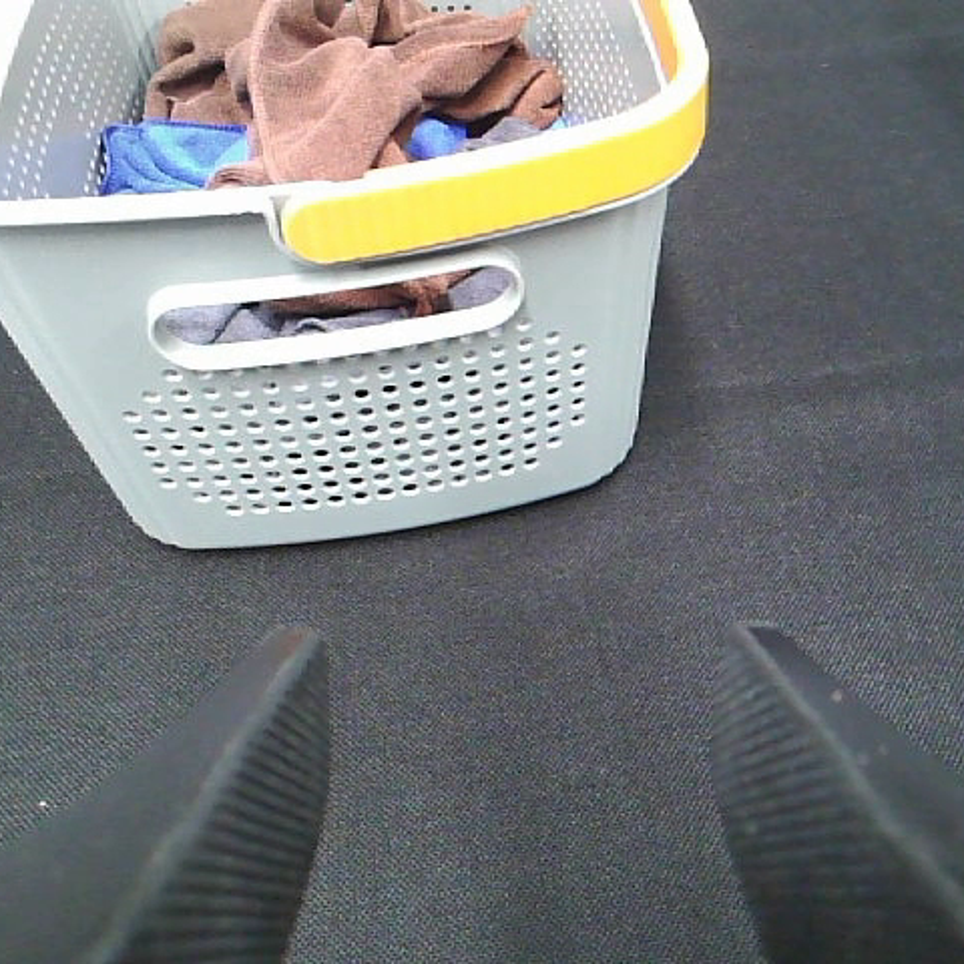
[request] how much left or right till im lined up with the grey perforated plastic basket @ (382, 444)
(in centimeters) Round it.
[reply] left 5 centimeters
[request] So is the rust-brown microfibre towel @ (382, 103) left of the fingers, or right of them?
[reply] left
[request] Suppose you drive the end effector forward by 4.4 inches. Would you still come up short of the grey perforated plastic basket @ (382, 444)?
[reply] yes
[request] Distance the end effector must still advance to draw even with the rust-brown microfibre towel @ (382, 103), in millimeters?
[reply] 358 millimeters
